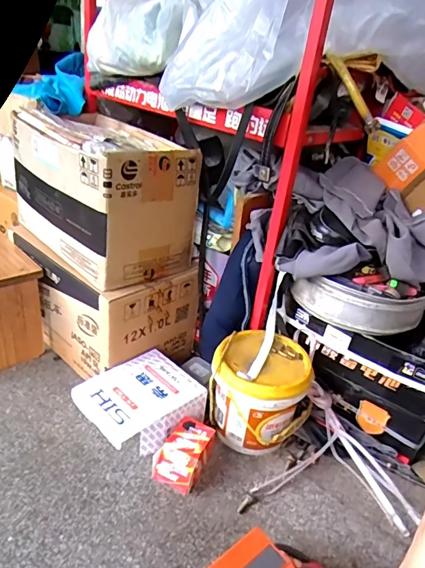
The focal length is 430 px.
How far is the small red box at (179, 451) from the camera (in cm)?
74.5
